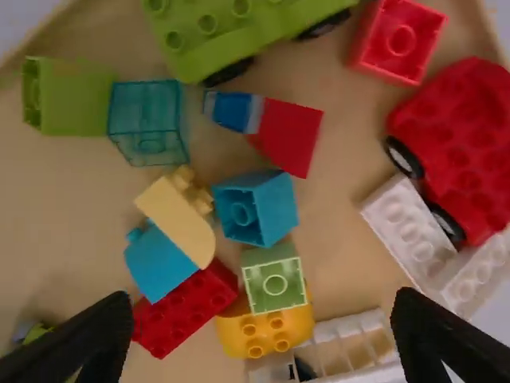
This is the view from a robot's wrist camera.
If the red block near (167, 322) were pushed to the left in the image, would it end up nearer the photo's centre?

No.

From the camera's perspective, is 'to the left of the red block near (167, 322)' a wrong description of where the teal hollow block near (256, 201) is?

Yes.

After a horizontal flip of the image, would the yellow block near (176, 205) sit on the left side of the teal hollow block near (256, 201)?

No.

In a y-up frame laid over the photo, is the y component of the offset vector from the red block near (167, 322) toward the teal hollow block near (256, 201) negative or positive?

Positive.

